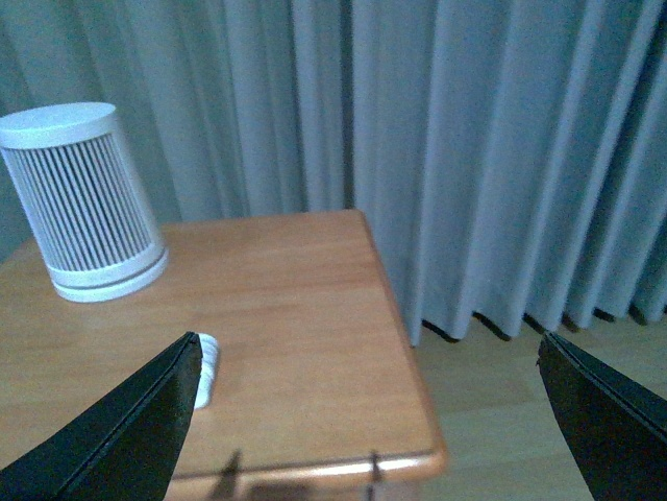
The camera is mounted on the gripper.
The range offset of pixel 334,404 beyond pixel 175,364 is 9.5 inches.
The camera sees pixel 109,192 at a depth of 16.4 inches.
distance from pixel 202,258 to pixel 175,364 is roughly 18.3 inches
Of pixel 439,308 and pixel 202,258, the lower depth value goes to pixel 202,258.
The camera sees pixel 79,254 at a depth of 16.9 inches.
